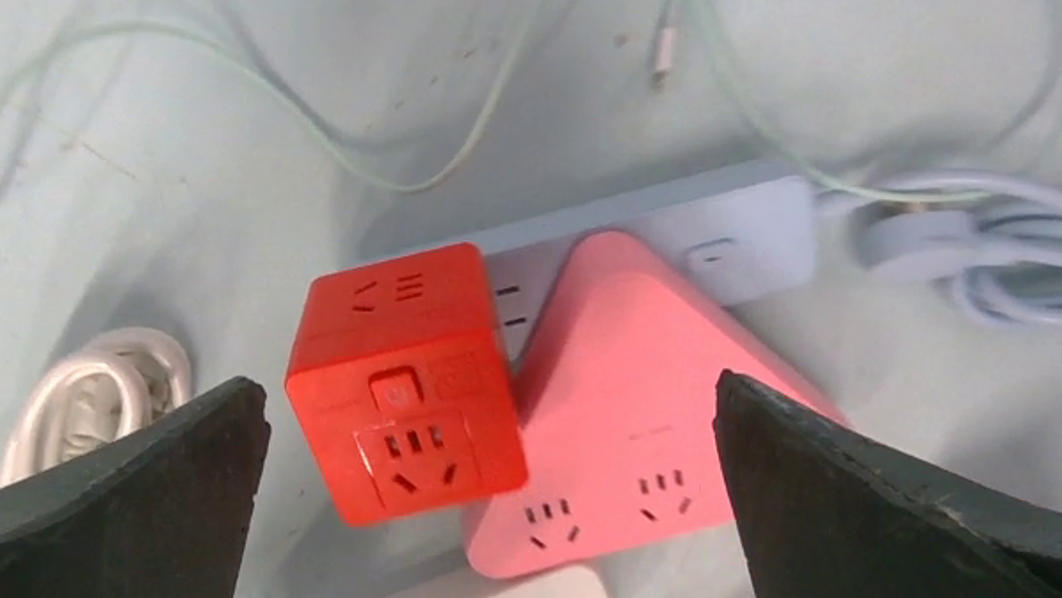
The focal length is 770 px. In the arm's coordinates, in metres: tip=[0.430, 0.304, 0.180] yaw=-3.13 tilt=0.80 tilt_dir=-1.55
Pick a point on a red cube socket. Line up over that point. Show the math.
Red cube socket: at (399, 374)
Going straight down, the gripper lands at: (493, 347)
Offset right in the image ≈ -0.026 m
Offset up in the image ≈ -0.008 m
Image right, in the arm's axes = (cos(yaw), sin(yaw)) = (cos(-3.13), sin(-3.13)) = (-1.000, -0.012)
Image up, in the arm's axes = (-sin(yaw), cos(yaw)) = (0.012, -1.000)
Move = offset right × image right + offset up × image up = -0.026 × (-1.000, -0.012) + (-0.008) × (0.012, -1.000) = (0.026, 0.008) m
Target = tip + move = (0.430, 0.304) + (0.026, 0.008) = (0.456, 0.312) m
Distance to move = √(0.026² + 0.008²) = 0.027 m
Lined up before moving (within 0.02 m)? 0.027 ≥ 0.02, so no
